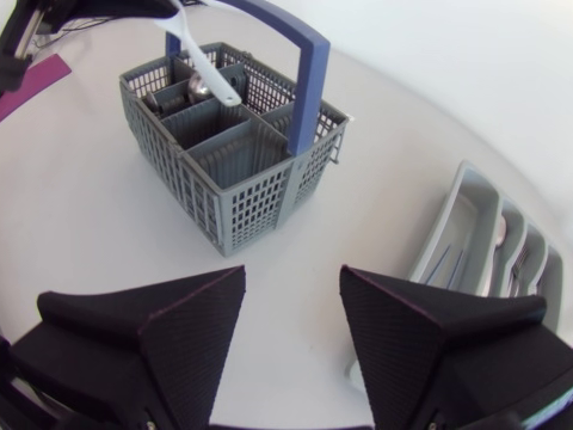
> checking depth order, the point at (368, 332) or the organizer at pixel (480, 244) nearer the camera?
Pretty sure it's the point at (368, 332).
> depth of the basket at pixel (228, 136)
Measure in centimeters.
About 22.3 centimeters from the camera.
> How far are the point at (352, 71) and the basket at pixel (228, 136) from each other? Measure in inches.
It's about 19.1 inches.
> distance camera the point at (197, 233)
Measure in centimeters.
The depth is 28.3 centimeters.
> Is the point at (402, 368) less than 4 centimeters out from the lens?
No.
